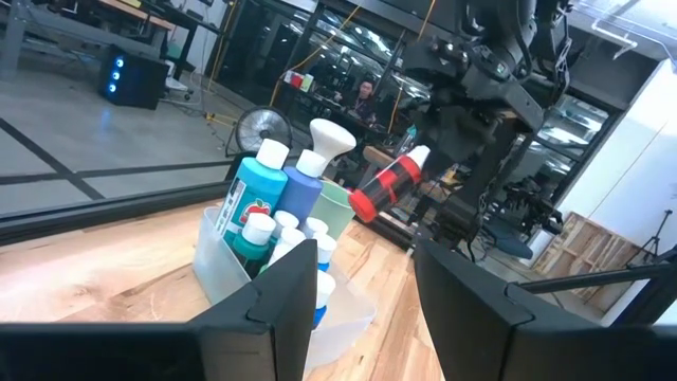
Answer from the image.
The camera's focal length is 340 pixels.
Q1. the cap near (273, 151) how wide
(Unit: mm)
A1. About 27 millimetres.

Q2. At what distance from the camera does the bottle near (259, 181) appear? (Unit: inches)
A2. About 13 inches.

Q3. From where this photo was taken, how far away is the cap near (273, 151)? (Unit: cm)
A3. About 34 centimetres.

